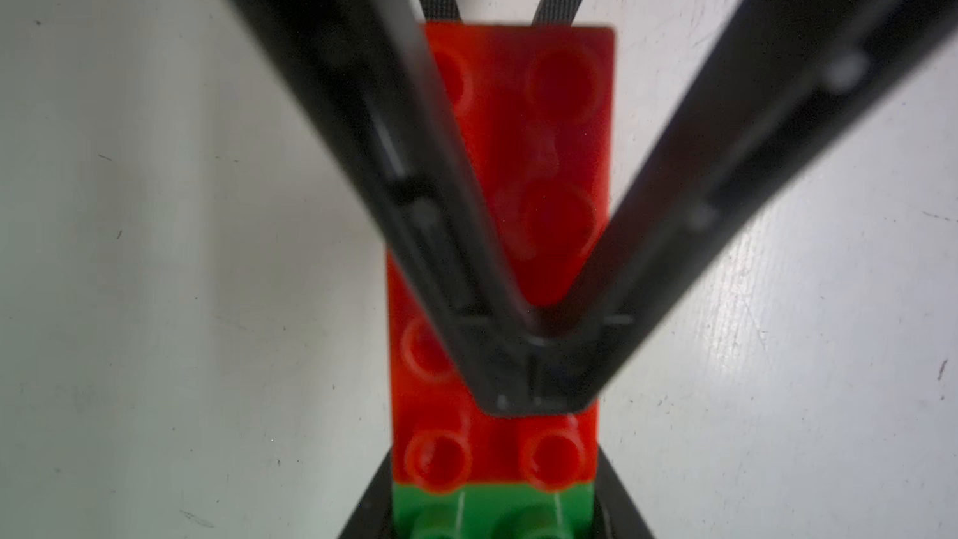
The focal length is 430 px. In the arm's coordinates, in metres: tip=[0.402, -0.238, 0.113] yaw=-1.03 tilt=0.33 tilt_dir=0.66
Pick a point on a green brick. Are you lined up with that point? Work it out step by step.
Green brick: pixel (490, 537)
Going straight down, the gripper lands at: (499, 454)
Offset right in the picture ≈ -0.001 m
Offset up in the picture ≈ 0.006 m (as if seen from straight overhead; perspective puts the point's pixel below the landing spot)
Picture right, in the arm's axes = (cos(yaw), sin(yaw)) = (cos(-1.03), sin(-1.03)) = (0.515, -0.857)
Picture up, in the arm's axes = (-sin(yaw), cos(yaw)) = (0.857, 0.515)
Move = offset right × picture right + offset up × picture up = -0.001 × (0.515, -0.857) + 0.006 × (0.857, 0.515) = (0.005, 0.004) m
Target = tip + move = (0.402, -0.238) + (0.005, 0.004) = (0.407, -0.234) m
Distance to move = √(0.005² + 0.004²) = 0.006 m
Lined up (within 0.02 m)? 0.006 < 0.02, so yes
